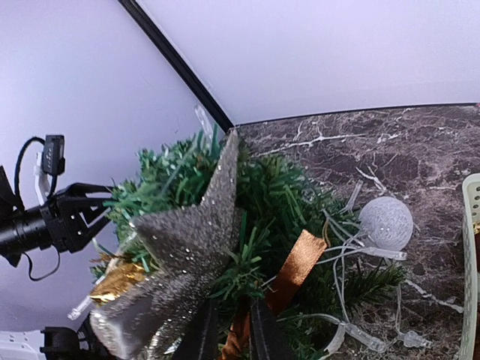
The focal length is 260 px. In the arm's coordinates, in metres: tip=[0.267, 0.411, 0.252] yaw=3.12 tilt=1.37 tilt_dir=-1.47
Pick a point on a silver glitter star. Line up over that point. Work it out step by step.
Silver glitter star: at (187, 241)
Spot straight below the gripper: (238, 313)
Offset right in the image ≈ 0.001 m
Offset up in the image ≈ 0.014 m
Image right, in the arm's axes = (cos(yaw), sin(yaw)) = (cos(3.12), sin(3.12)) = (-1.000, 0.022)
Image up, in the arm's axes = (-sin(yaw), cos(yaw)) = (-0.022, -1.000)
Move = offset right × image right + offset up × image up = 0.001 × (-1.000, 0.022) + 0.014 × (-0.022, -1.000) = (-0.001, -0.014) m
New position = tip + move = (0.267, 0.411) + (-0.001, -0.014) = (0.266, 0.397) m
Length of the move = √((-0.001)² + (-0.014)²) = 0.014 m
Lined up before the move (within 0.02 m)? 0.014 < 0.02, so yes
